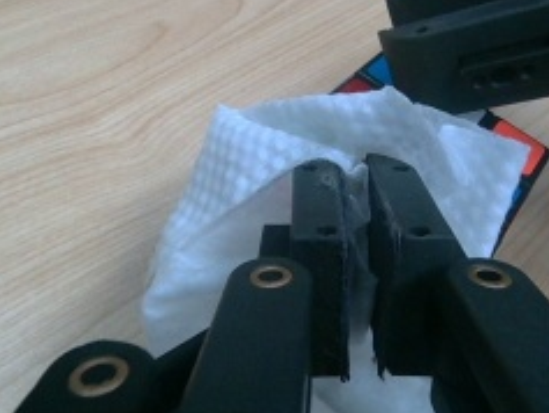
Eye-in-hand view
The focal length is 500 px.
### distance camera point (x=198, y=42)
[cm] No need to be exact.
22

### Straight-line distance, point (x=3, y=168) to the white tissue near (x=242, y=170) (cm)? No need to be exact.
11

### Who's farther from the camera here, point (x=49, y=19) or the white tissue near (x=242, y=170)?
point (x=49, y=19)

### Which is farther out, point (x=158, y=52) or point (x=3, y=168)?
point (x=158, y=52)

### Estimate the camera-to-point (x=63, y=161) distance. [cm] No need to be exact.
17

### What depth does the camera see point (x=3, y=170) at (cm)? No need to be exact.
17

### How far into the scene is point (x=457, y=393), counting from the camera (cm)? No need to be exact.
6

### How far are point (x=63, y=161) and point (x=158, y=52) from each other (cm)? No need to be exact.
6

